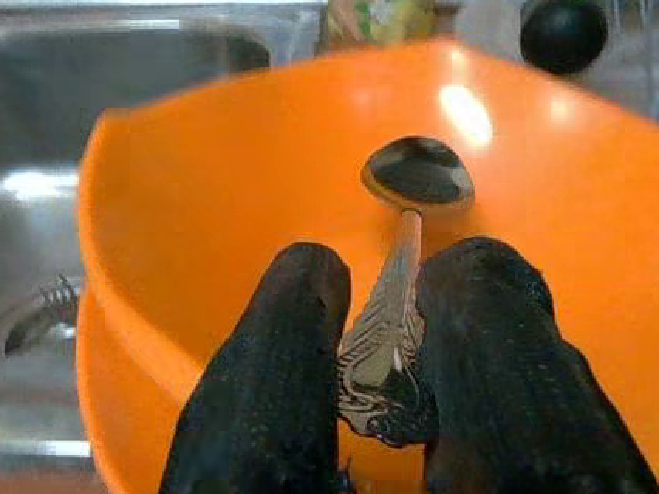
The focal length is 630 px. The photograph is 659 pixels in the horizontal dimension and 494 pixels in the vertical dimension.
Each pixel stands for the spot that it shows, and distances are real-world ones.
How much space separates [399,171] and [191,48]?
333mm

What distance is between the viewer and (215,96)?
8.86 inches

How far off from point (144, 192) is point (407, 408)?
0.411 feet

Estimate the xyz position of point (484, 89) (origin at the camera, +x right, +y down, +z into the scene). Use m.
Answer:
(0.063, -0.064, 0.248)

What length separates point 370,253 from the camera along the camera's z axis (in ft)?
0.76

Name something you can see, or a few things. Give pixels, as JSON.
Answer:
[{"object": "spoon", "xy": [404, 260]}]

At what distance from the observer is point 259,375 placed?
0.07 metres

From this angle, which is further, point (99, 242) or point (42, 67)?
point (42, 67)

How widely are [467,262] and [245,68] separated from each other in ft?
1.37

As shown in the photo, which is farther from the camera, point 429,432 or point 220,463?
point 429,432

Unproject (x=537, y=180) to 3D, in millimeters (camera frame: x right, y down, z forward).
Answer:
(78, -25, 232)

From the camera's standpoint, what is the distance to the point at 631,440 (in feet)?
0.21

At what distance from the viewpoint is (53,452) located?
192 mm

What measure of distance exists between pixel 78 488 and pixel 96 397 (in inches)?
1.28

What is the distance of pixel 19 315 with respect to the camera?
47.7 cm

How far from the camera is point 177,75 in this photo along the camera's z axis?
514 millimetres

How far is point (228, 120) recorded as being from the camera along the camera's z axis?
0.744 ft

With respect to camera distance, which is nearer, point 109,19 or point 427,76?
point 427,76
